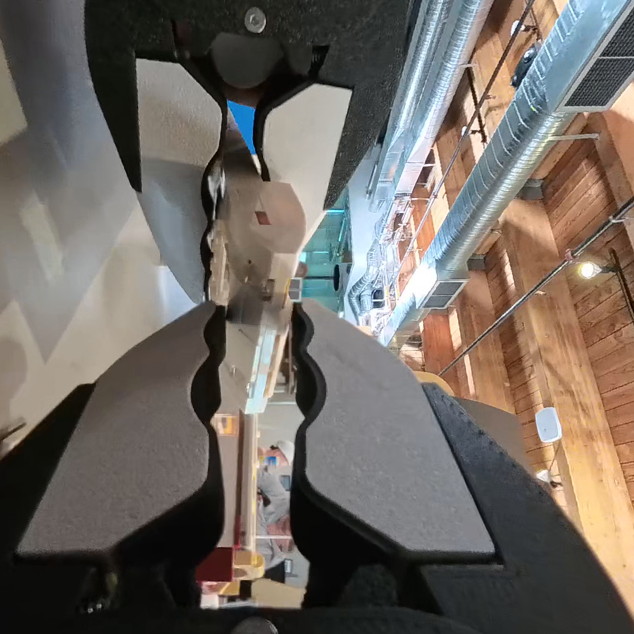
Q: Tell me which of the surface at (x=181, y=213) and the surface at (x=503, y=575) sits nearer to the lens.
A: surface at (x=503, y=575)
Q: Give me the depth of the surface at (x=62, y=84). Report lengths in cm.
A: 16.3
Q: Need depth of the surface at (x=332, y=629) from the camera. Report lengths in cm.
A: 5.0
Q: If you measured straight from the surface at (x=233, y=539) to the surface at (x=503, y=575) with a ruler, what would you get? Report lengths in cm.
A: 20.4
